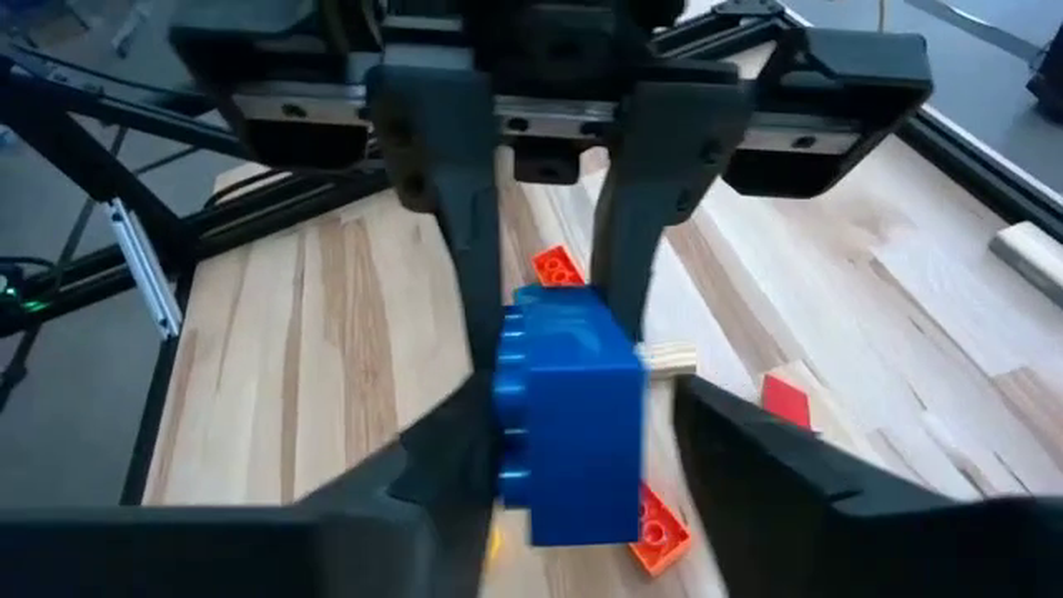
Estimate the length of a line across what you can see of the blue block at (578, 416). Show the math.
Physical size ≈ 2.4 cm
Edges: (498, 414), (642, 419)
Size in pixels = √((642 - 498)² + (419 - 414)²) = 144 px
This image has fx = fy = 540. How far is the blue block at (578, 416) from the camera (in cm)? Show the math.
Distance from the camera = focal length × physical size / size in pixels = 540 × 2.4 / 144 = 9.0 cm
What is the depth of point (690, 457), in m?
0.097
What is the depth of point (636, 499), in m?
0.089
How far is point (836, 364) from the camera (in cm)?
37.3
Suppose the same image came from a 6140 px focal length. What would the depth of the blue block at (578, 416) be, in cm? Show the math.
Distance from the camera = focal length × physical size / size in pixels = 6140 × 2.4 / 144 = 102.3 cm
